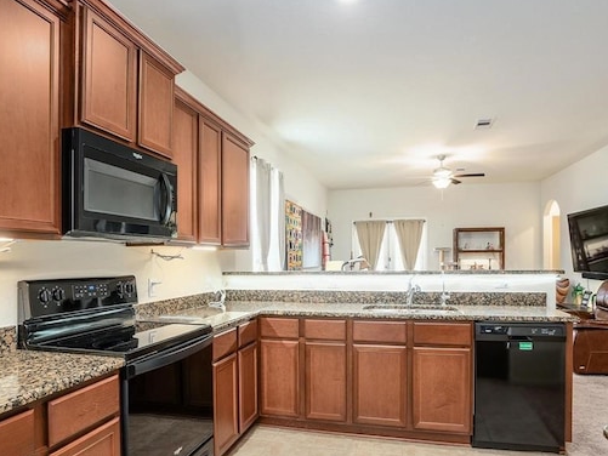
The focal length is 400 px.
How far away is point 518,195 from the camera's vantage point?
7.83 metres

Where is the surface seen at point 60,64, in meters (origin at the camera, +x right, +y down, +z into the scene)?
(-0.99, -0.66, 1.72)

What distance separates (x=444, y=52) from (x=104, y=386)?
287 centimetres

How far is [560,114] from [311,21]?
9.80ft

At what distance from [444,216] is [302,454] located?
6.53 m

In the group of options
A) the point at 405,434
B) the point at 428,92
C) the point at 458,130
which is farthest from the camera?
the point at 458,130

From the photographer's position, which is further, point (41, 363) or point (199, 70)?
point (199, 70)

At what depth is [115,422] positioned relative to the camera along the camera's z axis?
62.0 inches

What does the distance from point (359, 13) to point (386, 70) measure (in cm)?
79

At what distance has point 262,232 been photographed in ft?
14.2

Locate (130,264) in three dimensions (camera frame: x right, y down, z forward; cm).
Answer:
(-107, 23, 254)

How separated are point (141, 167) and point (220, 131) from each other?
3.63ft

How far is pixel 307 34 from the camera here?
2.66 meters

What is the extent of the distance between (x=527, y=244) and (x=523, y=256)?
0.25m

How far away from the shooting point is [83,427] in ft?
4.66

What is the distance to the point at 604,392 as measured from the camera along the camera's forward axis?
3.65 meters

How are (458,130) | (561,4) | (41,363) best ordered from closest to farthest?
(41,363)
(561,4)
(458,130)

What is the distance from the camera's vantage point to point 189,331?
2058mm

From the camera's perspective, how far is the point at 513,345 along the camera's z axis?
2512 millimetres

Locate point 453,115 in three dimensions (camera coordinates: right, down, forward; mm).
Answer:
(1517, -1130, 4109)

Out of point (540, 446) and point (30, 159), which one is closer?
point (30, 159)

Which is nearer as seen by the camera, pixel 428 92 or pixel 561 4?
pixel 561 4

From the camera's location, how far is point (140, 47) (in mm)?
2115
